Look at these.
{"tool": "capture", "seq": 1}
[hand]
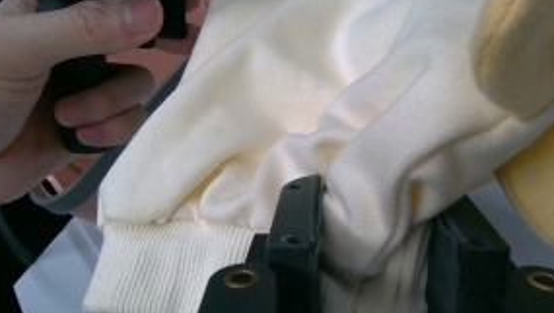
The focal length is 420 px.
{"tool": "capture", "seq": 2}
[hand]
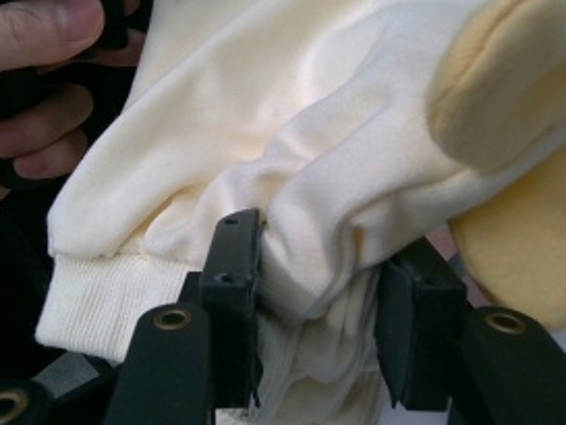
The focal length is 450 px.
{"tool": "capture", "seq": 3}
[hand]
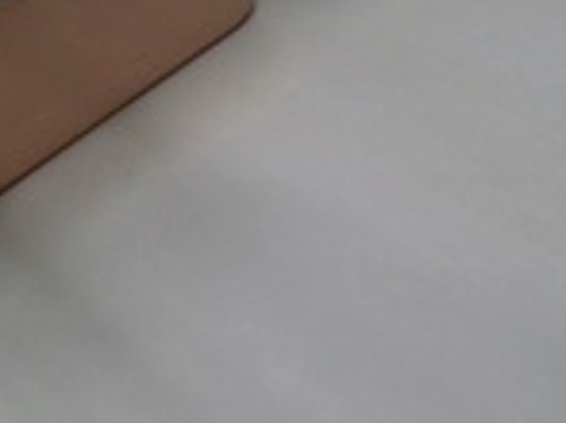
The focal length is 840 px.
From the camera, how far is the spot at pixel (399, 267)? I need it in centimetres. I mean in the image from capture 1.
Along the camera's viewing axis, the spot at pixel (399, 267) is 8.0 centimeters out.

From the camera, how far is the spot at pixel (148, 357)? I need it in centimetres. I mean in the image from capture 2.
The z-distance from the camera to the spot at pixel (148, 357) is 6.1 centimeters.

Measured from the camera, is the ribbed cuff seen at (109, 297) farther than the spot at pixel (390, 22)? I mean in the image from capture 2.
yes

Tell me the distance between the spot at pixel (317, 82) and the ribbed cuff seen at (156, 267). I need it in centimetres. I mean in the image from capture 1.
The estimated distance from the ribbed cuff seen at (156, 267) to the spot at pixel (317, 82) is 6.9 centimeters.

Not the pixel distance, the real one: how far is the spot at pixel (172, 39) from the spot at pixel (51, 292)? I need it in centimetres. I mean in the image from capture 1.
A string stretched from the spot at pixel (172, 39) to the spot at pixel (51, 292) would measure 30.5 centimeters.

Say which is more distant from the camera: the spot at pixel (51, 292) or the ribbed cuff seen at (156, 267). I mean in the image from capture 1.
When the spot at pixel (51, 292) and the ribbed cuff seen at (156, 267) are compared by camera distance, the farther is the spot at pixel (51, 292).

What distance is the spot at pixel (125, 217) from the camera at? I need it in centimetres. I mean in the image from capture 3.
The distance between the lens and the spot at pixel (125, 217) is 33.3 centimeters.

